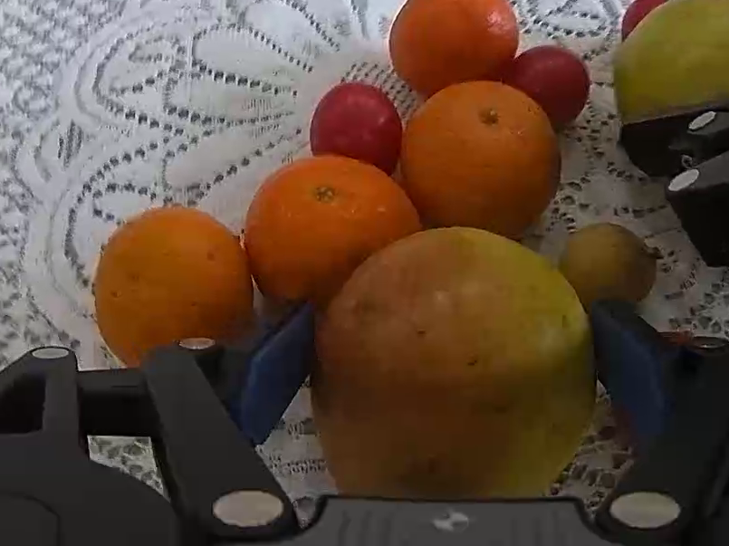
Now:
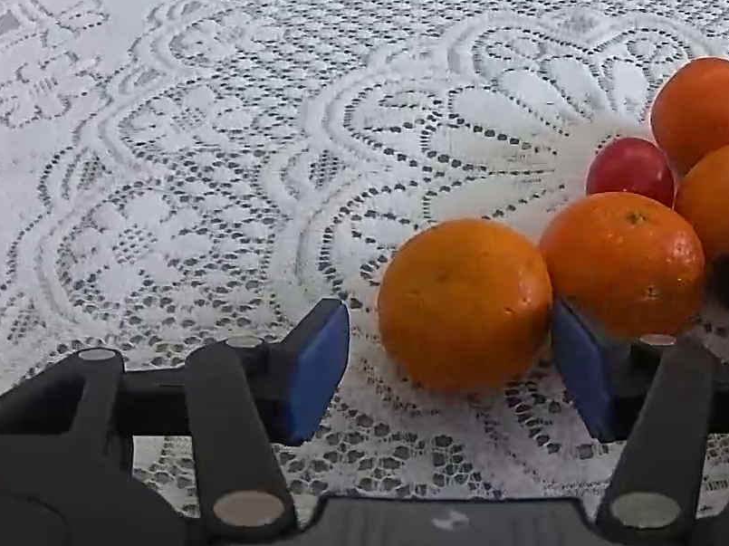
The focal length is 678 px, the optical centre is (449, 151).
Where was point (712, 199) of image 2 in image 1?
[430, 150]
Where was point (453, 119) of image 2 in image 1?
[195, 66]
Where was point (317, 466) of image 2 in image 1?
hidden
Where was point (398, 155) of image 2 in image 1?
[139, 117]
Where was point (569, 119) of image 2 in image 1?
[314, 50]
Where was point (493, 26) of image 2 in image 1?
out of view
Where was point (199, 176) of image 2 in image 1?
out of view
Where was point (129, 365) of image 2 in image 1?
out of view
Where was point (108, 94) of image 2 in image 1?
out of view
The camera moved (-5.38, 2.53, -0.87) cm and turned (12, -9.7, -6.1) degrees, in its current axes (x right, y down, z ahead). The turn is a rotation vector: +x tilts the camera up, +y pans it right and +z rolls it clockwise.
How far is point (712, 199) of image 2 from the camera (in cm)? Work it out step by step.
In image 1: (430, 150)
Lens distortion: too large to triangulate
Estimated depth ≈ 18.7 cm
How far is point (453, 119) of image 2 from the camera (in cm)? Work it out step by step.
In image 1: (195, 66)
Lens distortion: too large to triangulate
Estimated depth ≈ 26.7 cm
